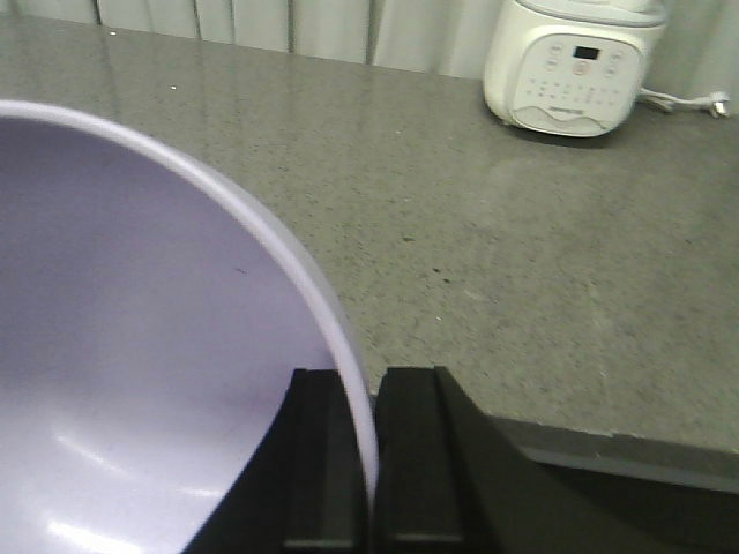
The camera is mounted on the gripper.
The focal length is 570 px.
* **measured depth of the spot at pixel 656,417 (cm):** 46.6
* **z offset the spot at pixel 499,143 from the spot at pixel 417,489 (cm):** 70.2
* **dist the spot at pixel 499,143 to the spot at pixel 323,23 (cm):** 36.3
* **the spot at pixel 323,23 vs the spot at pixel 411,239 depth delta (cm):** 31.3
